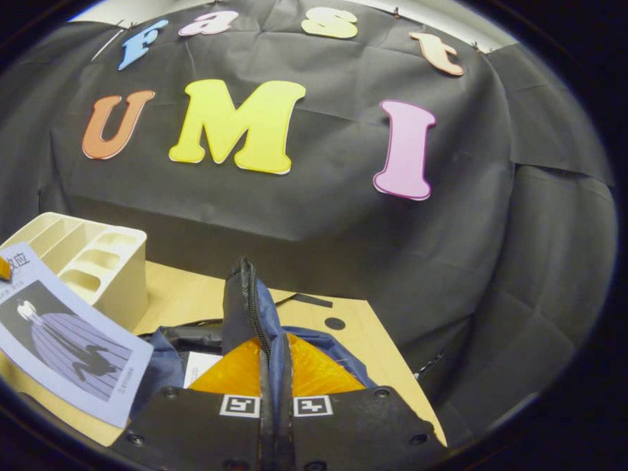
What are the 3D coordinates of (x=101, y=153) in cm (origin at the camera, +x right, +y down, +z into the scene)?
(-72.7, -36.5, 52.1)

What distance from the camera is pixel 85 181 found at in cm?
53.2

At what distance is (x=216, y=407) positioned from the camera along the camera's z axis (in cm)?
5.1

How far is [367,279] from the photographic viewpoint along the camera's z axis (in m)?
0.694

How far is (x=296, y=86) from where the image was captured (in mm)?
539

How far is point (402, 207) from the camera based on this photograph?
1.966ft

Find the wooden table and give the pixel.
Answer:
[347,343]

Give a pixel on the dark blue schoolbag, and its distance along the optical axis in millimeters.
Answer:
[255, 308], 138 millimeters

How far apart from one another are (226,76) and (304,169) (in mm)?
434

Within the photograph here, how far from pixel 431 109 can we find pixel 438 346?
2.995ft

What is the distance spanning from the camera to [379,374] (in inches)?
16.02

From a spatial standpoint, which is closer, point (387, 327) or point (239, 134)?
point (239, 134)

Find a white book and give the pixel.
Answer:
[201,368]

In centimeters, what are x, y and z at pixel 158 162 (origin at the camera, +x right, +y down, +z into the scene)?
(-45.6, -26.7, 56.5)

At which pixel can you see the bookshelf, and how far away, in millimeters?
(88, 265), 271 millimeters

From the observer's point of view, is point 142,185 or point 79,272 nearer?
point 79,272

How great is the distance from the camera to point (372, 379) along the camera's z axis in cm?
38.8

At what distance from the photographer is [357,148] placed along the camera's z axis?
56.6cm

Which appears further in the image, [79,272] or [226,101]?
[226,101]

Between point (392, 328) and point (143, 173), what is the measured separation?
0.997 meters

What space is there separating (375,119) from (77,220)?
831mm
